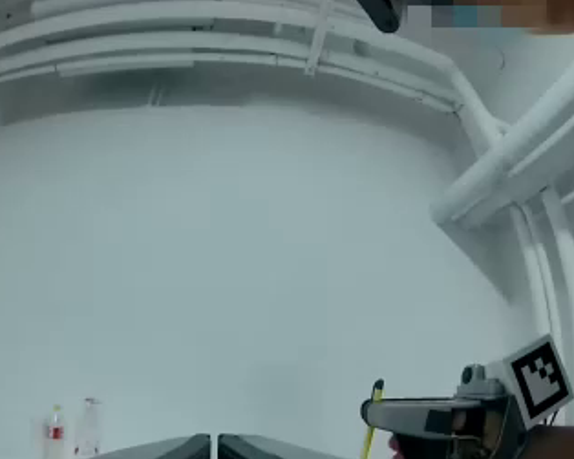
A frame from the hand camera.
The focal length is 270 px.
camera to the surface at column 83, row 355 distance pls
80.7 cm
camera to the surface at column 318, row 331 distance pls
111.4 cm
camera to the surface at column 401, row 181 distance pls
170.8 cm
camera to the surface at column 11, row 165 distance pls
118.3 cm
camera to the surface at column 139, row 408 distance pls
77.3 cm
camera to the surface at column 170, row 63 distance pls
153.5 cm
